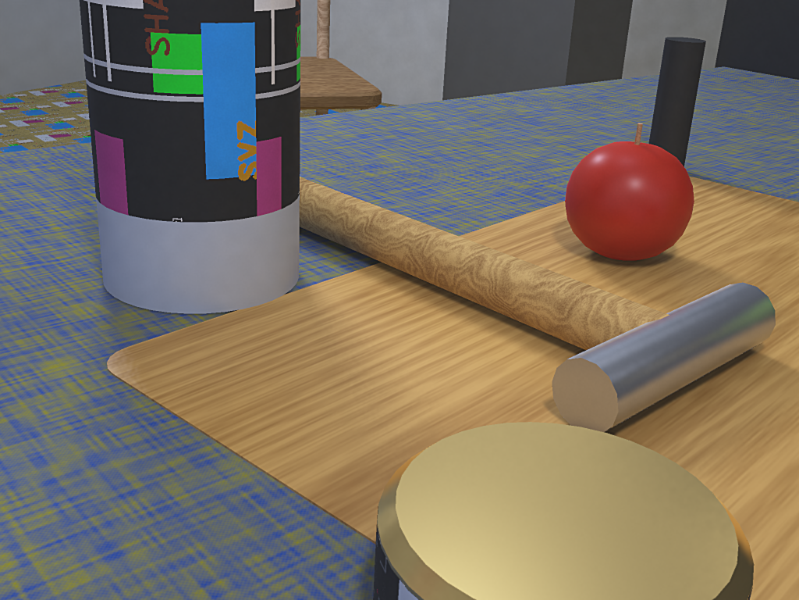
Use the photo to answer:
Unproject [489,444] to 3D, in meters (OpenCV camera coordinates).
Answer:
(0.023, 0.037, 0.235)

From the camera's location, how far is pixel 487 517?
0.678 ft

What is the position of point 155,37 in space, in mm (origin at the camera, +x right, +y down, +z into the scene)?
(-90, -97, 339)

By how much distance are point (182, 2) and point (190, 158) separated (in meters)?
0.06

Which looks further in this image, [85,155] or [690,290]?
[85,155]

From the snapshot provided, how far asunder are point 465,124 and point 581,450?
0.55 metres

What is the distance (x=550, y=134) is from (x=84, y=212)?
38.1 centimetres

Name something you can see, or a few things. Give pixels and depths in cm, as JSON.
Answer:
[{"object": "cylinder", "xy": [676, 94], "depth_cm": 61.1}]

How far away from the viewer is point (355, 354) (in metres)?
0.36

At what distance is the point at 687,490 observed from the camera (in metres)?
0.22

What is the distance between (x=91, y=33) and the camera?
353 millimetres

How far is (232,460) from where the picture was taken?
0.939ft

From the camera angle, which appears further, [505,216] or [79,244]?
[505,216]

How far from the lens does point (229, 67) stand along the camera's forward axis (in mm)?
349

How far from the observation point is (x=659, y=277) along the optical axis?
44.8cm

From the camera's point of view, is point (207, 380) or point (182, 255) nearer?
point (207, 380)

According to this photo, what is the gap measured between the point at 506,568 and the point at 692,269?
307mm

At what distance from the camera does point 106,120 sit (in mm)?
362
